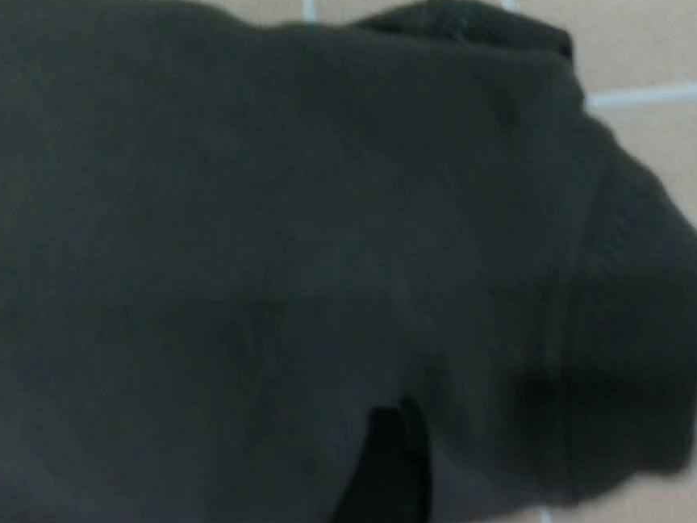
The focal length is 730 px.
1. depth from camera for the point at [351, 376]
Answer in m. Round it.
0.17m
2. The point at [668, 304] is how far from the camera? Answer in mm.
162mm
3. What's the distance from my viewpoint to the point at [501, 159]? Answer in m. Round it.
0.16m
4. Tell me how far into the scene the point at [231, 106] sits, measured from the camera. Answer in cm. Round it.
17cm
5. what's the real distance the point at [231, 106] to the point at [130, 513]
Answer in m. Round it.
0.10m
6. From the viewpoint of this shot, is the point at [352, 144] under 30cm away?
Yes
